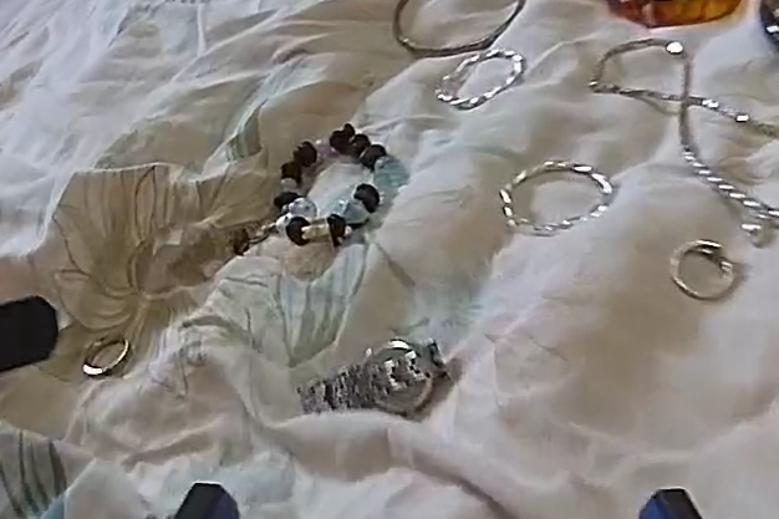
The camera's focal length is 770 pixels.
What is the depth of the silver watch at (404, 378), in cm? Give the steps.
Real size ≈ 3.8 cm
Edge pixels: (329, 375), (449, 380)
Size in pixels = √((449 - 329)² + (380 - 375)²) = 120 px
Depth = focal length · real size / size in pixels = 770 · 3.8 / 120 = 24.4 cm
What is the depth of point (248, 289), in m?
0.270
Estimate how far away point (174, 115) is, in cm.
34.5
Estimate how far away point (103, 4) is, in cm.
57.6
